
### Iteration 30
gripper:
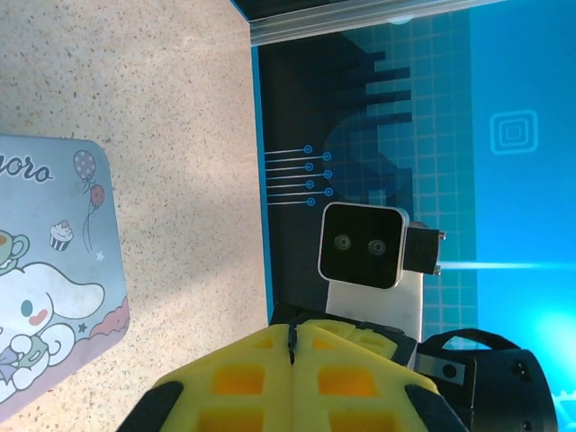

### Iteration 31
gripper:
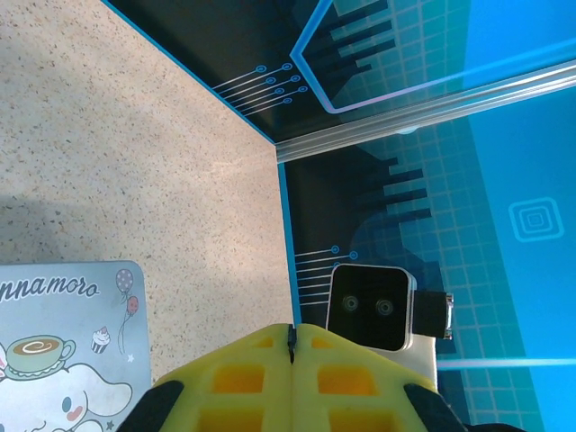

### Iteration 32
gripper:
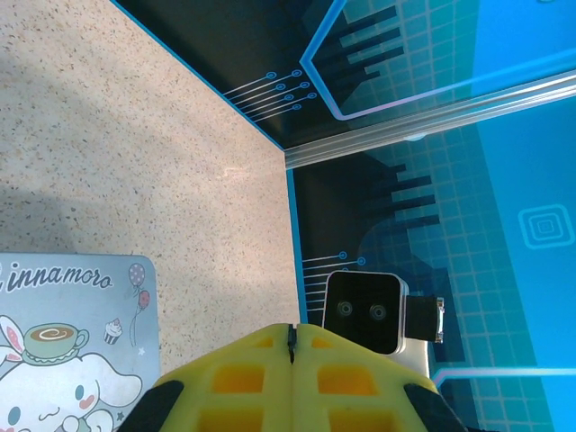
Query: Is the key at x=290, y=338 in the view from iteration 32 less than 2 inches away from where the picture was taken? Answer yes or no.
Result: no
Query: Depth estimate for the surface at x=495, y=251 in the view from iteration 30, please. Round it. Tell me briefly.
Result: The depth is 26 inches.
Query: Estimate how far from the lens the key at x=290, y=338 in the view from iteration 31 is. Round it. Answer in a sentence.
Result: The key at x=290, y=338 in the view from iteration 31 sits about 3 inches away.
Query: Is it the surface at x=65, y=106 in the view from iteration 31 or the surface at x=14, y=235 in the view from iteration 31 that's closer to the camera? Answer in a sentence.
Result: The nearer one is the surface at x=14, y=235 in the view from iteration 31.
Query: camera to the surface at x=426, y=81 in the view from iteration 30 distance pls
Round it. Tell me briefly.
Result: It's 26 inches away.
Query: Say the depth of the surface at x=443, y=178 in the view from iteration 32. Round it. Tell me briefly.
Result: It's roughly 28 inches from the lens.
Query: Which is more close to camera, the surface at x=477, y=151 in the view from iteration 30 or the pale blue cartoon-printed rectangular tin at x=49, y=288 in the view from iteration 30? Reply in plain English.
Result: The pale blue cartoon-printed rectangular tin at x=49, y=288 in the view from iteration 30, I think.
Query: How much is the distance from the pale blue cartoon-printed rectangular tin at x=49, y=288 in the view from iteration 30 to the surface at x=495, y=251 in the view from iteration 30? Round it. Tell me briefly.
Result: Just about 28 inches.
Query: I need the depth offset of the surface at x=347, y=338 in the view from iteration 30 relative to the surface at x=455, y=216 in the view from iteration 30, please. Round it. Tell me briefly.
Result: Estimated -21 inches.
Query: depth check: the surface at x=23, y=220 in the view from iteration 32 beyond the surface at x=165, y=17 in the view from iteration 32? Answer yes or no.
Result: no
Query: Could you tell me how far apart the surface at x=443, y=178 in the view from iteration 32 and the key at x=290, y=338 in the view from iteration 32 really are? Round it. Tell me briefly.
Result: Estimated: 29 inches.
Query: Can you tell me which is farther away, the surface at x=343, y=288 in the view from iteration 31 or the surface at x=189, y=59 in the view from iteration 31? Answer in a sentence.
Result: The farther one is the surface at x=189, y=59 in the view from iteration 31.
